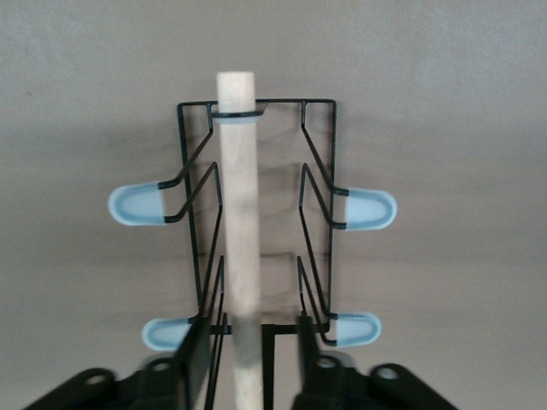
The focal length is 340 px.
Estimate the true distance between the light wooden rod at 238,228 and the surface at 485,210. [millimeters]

Roughly 278mm.

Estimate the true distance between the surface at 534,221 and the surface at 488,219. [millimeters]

Roughly 44mm.

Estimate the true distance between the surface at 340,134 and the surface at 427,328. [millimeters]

Roughly 228mm.

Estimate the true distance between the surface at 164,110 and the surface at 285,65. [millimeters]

Roughly 107mm.

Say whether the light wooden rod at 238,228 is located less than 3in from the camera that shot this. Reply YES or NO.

NO.

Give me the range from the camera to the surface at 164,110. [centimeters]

Roughly 28.9cm.

